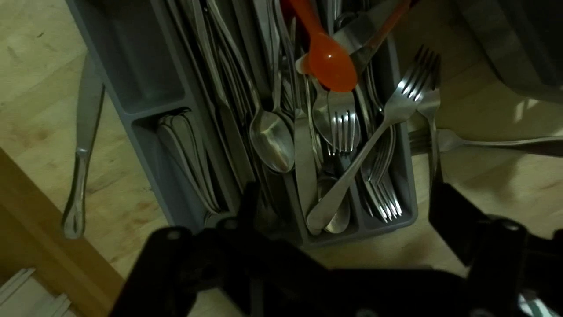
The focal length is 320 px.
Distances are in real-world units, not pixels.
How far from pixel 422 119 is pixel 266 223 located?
0.21 m

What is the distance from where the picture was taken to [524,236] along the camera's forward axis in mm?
111

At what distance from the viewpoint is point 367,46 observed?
0.27 meters

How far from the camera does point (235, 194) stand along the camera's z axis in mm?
343

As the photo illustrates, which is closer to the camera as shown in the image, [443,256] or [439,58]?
[439,58]

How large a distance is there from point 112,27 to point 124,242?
25.0cm

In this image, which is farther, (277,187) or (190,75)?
(277,187)

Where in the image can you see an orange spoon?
(331,66)

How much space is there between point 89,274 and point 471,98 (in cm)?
171.5

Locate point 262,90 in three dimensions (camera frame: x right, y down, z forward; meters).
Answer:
(-0.021, -0.067, 0.311)

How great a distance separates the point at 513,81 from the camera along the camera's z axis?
266 millimetres

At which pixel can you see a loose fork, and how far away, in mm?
(398, 109), 298 mm

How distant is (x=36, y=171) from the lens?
366 mm

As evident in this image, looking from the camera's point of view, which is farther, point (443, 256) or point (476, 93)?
point (443, 256)

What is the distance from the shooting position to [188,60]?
0.30m

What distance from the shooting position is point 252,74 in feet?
0.99

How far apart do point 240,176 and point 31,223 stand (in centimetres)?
150.7

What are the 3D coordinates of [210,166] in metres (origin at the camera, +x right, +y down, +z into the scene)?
(-0.078, 0.007, 0.342)

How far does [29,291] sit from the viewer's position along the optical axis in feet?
4.74
